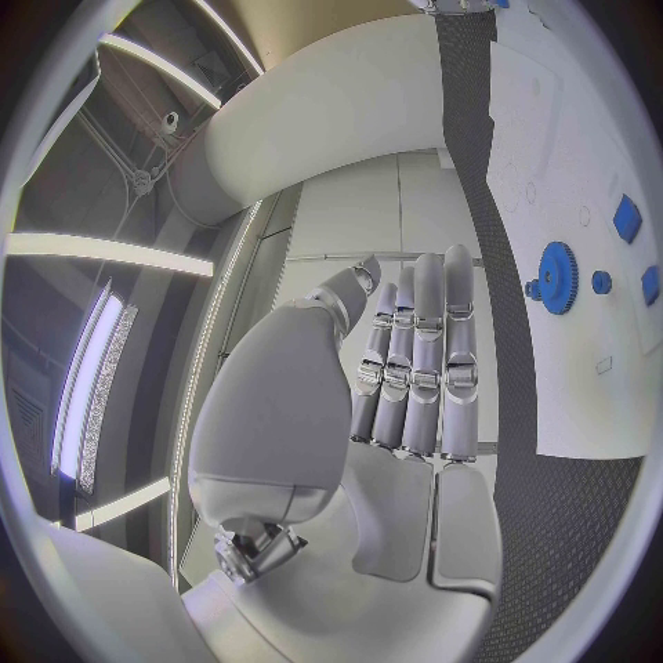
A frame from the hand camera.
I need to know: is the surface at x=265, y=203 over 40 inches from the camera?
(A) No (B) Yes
(B) Yes
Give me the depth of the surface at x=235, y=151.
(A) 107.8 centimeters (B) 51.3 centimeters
(A) 107.8 centimeters
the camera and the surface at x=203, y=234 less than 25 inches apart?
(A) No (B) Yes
(A) No
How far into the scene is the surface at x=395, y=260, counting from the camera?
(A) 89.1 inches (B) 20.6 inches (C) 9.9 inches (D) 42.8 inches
(D) 42.8 inches
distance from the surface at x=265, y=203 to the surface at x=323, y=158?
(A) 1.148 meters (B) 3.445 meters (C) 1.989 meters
(A) 1.148 meters
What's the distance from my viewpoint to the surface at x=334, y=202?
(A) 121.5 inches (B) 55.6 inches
(B) 55.6 inches
